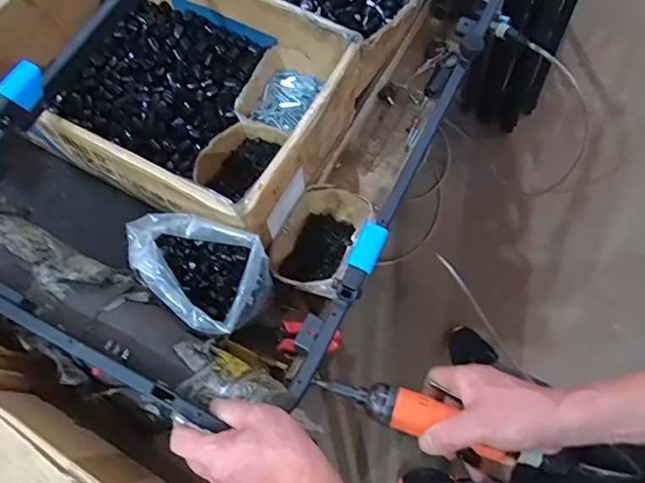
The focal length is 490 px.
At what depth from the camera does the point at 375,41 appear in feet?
2.614

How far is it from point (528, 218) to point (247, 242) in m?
1.193

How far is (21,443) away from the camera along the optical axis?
0.469 m

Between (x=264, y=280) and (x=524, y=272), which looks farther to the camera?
(x=524, y=272)

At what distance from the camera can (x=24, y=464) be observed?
464mm

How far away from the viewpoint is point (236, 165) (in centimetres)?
81.5

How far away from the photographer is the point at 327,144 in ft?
2.629

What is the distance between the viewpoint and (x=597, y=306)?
1.505 metres

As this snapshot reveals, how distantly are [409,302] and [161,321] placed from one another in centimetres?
96.8

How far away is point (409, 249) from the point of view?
4.915ft

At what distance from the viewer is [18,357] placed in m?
0.580

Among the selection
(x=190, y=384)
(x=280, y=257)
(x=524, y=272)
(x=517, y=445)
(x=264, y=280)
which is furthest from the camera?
(x=524, y=272)

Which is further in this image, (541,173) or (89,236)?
(541,173)

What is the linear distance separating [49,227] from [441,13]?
0.859m

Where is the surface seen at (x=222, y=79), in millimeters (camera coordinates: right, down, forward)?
(-178, -288, 872)

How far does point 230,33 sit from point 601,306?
1.323m

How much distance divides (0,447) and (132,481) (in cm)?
12.8

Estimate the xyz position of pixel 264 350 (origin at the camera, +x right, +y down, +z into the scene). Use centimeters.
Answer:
(-9.0, 16.9, 76.5)

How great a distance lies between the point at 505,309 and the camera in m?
1.457

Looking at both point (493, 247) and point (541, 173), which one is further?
point (541, 173)

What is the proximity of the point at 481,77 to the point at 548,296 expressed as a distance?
2.485 ft

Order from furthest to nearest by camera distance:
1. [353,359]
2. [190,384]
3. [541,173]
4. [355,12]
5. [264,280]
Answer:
[541,173]
[353,359]
[355,12]
[264,280]
[190,384]

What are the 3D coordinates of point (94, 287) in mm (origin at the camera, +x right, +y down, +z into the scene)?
(-273, 55, 587)
